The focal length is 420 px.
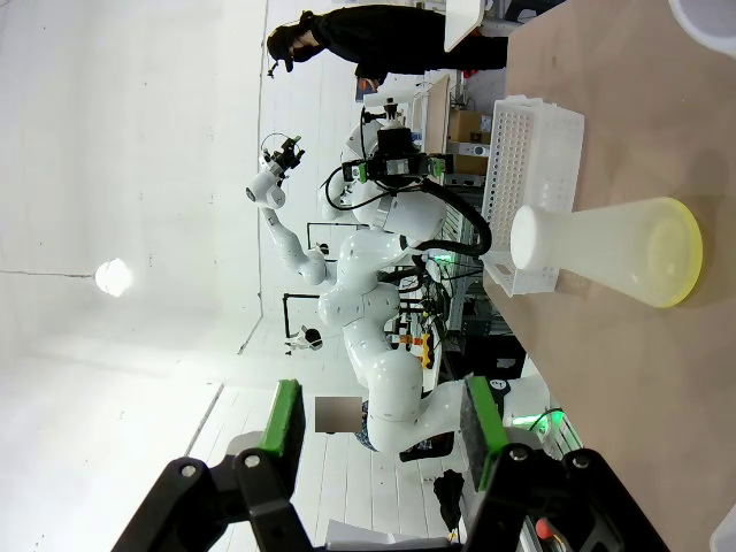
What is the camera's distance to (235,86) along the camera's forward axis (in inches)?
147.05

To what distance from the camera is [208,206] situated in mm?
4229

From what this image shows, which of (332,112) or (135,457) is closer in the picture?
(135,457)

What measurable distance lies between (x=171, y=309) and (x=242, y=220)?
1481mm

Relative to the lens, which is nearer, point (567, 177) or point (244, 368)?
point (567, 177)

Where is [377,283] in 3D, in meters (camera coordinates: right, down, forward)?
(0.017, -0.001, 1.064)

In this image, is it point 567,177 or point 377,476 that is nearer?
point 567,177

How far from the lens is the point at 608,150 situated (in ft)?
1.437

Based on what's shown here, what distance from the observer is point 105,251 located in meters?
4.163

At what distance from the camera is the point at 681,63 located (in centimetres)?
28.1

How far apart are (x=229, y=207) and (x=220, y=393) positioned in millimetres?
1979

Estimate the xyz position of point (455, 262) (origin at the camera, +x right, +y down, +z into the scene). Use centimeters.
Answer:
(39.1, -9.7, 188.6)

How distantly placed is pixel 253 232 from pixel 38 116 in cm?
282.1

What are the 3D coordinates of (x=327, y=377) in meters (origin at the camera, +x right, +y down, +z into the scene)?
(-0.444, 0.946, 4.084)

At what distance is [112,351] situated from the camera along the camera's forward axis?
3.770 metres

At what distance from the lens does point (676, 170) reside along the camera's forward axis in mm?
316

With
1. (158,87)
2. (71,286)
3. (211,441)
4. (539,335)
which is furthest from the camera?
(71,286)

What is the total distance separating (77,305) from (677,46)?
5501 millimetres

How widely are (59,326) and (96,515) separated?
2809 millimetres

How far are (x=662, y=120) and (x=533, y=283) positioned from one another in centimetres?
31.1

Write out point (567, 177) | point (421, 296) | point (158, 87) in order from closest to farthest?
point (567, 177) < point (421, 296) < point (158, 87)

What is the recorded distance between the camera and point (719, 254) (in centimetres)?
26.2

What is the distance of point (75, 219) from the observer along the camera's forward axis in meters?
3.895
